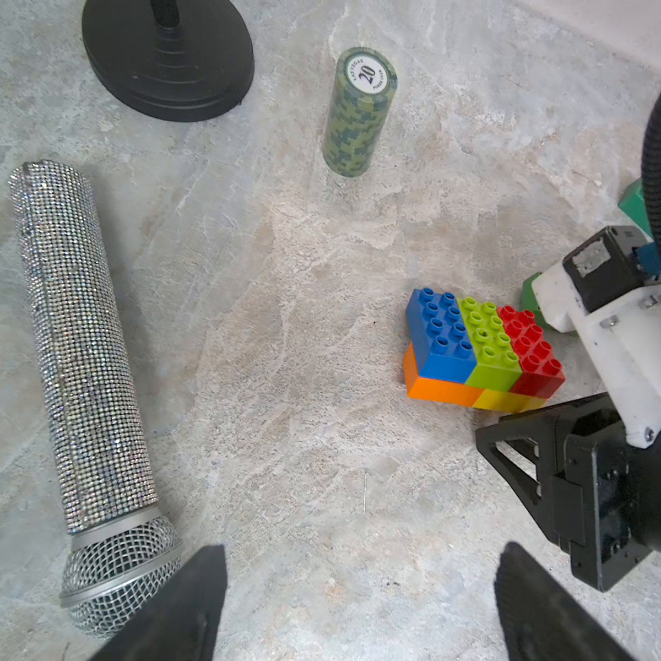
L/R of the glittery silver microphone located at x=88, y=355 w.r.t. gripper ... left
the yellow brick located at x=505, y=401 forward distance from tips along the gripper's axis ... 15 cm
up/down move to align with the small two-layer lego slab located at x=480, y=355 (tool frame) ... 2 cm down
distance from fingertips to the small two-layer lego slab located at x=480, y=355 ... 16 cm
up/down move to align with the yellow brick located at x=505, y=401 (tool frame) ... 6 cm down
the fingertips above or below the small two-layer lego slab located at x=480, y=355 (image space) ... below
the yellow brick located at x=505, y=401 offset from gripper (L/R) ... 10 cm right
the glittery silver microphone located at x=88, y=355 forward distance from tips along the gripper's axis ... 10 cm
